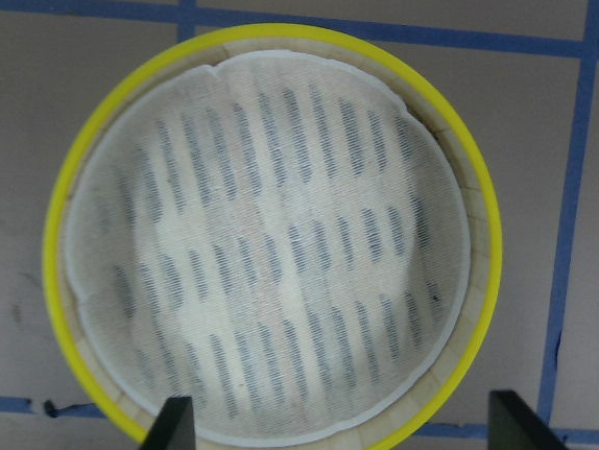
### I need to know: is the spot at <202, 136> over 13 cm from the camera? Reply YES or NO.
YES

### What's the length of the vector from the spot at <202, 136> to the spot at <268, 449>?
17.8 cm

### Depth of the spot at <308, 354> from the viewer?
27.6 cm

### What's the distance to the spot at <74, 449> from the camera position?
30.1 cm

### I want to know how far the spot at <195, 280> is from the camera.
27.0 cm

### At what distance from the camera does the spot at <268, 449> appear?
27.1 cm

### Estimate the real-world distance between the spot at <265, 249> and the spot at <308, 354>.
6.5 cm

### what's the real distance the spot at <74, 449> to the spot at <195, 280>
14.0 cm

